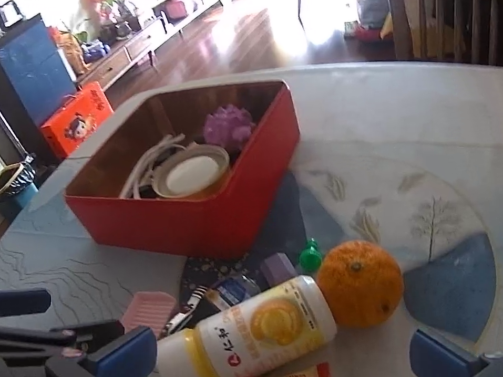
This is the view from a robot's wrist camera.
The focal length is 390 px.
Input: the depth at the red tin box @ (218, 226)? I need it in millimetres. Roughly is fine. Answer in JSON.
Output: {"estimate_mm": 284}
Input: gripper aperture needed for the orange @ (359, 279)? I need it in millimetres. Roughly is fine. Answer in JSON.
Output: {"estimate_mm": 47}
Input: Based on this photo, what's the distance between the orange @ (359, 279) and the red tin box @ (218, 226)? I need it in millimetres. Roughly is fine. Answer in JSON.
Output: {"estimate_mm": 118}
